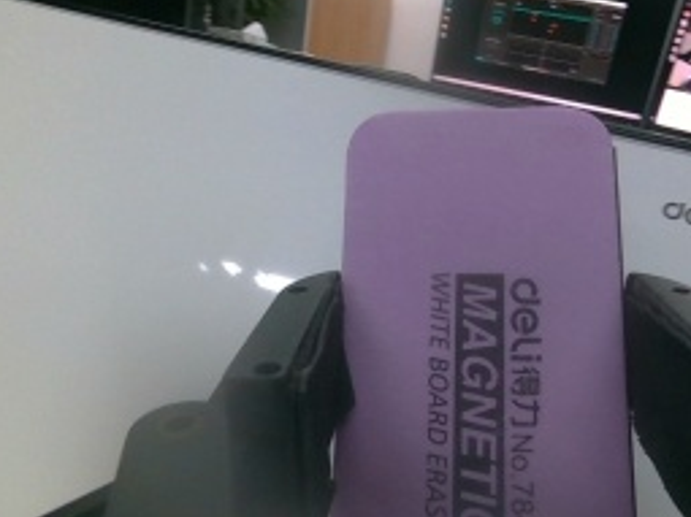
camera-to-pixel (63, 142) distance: 8.7 in
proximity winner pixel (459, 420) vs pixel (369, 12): pixel (459, 420)
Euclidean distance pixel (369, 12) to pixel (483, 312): 173.9 in
